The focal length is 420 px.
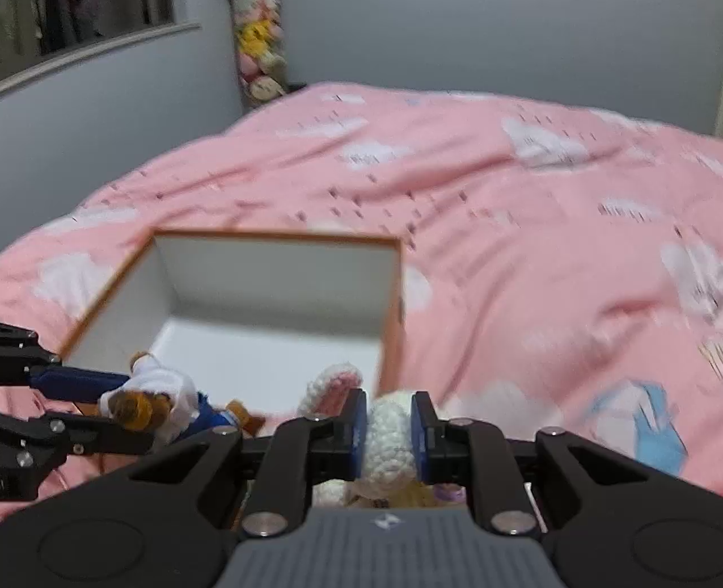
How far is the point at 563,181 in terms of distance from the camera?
0.74 metres

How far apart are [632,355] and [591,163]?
687 millimetres

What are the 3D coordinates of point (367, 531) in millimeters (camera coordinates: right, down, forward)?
(0, 34, 54)

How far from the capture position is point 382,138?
854mm

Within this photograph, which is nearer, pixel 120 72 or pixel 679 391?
pixel 679 391

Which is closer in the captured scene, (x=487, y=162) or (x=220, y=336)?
(x=220, y=336)

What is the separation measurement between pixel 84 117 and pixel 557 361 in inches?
71.28

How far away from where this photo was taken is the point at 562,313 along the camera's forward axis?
365 millimetres

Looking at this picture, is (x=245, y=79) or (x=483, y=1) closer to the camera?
(x=483, y=1)

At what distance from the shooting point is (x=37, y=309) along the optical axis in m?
0.40

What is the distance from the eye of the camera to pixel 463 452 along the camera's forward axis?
0.09 meters

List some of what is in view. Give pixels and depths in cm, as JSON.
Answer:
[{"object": "plush", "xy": [154, 400], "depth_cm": 17.2}, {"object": "pink bedspread", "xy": [568, 235], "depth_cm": 46.4}]

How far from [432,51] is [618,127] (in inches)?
47.12

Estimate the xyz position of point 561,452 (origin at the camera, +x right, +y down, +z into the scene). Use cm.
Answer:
(4.1, 3.3, 7.7)

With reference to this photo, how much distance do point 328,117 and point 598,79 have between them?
1.43 m

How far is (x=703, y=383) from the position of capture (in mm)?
227

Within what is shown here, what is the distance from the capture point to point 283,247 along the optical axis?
1.457 ft

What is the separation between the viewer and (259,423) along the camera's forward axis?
0.28 meters
